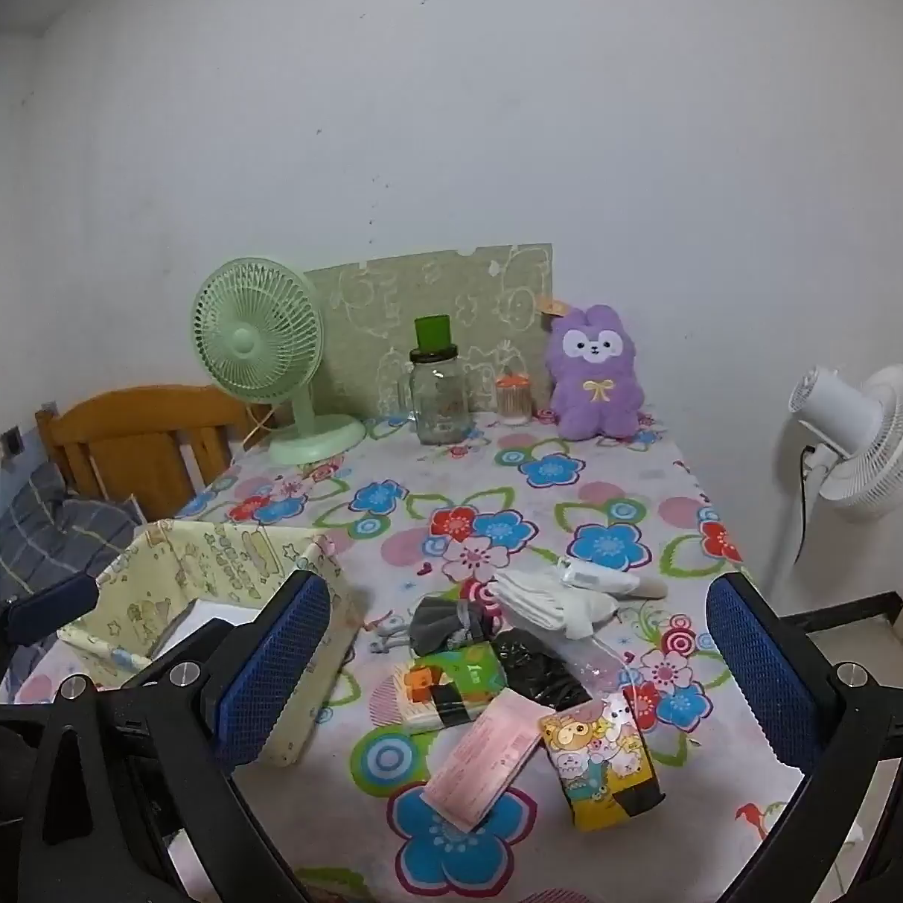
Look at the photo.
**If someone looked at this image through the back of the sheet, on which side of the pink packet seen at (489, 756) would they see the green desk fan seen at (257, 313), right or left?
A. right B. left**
A. right

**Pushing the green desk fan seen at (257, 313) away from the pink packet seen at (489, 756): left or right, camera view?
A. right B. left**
B. left

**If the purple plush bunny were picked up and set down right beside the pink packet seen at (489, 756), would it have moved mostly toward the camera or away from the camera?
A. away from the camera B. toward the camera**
B. toward the camera

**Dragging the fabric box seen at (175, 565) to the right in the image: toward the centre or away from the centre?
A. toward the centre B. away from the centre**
A. toward the centre

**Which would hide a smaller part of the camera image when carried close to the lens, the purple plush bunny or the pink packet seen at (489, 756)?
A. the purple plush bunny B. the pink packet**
B. the pink packet

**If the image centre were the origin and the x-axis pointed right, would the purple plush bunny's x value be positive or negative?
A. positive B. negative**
A. positive

